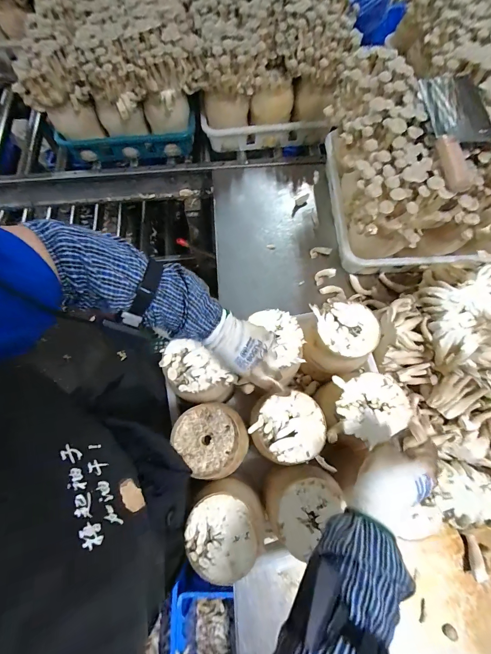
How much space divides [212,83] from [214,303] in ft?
2.360

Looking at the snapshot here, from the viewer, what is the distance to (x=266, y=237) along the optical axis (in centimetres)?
84.0

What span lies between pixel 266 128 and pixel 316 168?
0.198 metres

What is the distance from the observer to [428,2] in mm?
860

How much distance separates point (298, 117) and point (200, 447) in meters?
0.978

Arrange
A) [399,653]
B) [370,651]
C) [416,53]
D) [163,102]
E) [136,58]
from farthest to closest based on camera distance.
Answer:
[416,53] → [163,102] → [136,58] → [399,653] → [370,651]

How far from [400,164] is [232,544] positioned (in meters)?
0.715

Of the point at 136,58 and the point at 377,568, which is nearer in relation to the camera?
the point at 377,568

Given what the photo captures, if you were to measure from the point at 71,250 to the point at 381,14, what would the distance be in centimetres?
170.5

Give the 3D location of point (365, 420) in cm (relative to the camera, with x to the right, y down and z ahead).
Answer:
(19.8, 15.6, 48.5)

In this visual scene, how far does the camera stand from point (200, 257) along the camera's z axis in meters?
1.279

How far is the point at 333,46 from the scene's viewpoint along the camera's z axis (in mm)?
782

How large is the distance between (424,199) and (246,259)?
1.387ft

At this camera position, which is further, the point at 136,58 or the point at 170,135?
the point at 170,135

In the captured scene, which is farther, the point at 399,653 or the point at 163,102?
the point at 163,102

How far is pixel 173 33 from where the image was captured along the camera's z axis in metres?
0.796

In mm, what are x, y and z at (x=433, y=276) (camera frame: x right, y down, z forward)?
(428, -114, 684)

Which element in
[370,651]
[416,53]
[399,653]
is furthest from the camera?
[416,53]

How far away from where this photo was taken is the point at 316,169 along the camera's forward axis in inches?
36.91

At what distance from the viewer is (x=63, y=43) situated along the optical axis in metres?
0.776

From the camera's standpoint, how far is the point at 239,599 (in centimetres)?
53.9

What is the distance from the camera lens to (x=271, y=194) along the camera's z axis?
0.891m

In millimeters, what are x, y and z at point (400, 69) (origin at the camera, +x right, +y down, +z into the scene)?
(321, -536, 635)
